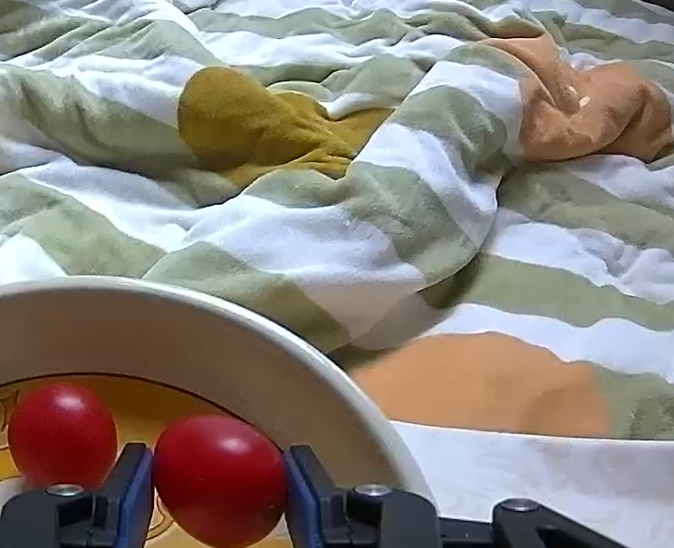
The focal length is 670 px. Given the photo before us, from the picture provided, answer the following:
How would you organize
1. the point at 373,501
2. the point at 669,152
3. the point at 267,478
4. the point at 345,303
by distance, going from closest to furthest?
the point at 373,501 < the point at 267,478 < the point at 345,303 < the point at 669,152

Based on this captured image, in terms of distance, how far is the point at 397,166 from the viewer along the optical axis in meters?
0.490

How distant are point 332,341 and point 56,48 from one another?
457 mm

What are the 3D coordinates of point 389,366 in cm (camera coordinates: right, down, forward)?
(3.4, 5.7, 42.2)

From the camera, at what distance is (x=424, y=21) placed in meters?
0.756

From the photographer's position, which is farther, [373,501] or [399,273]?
[399,273]

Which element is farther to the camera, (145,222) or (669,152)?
(669,152)

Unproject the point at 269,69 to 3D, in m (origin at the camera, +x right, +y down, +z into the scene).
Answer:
(-0.065, -0.213, 0.678)

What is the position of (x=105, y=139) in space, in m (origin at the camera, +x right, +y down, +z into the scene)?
(-0.198, -0.119, 0.557)

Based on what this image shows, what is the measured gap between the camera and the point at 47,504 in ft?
0.286

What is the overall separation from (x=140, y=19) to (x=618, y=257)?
1.731 ft

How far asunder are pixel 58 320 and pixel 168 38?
0.484m

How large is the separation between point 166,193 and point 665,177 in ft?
1.614

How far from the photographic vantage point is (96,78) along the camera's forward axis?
57.6cm

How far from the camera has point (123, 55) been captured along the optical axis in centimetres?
61.5

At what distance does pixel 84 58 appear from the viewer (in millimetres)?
613

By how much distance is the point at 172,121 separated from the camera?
550 millimetres

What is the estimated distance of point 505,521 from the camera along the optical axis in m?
0.091

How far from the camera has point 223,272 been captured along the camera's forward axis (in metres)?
0.416

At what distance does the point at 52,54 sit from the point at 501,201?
470mm

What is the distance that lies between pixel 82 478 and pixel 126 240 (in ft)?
1.181

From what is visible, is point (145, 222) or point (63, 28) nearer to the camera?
point (145, 222)

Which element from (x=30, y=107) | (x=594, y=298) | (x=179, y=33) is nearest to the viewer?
(x=594, y=298)
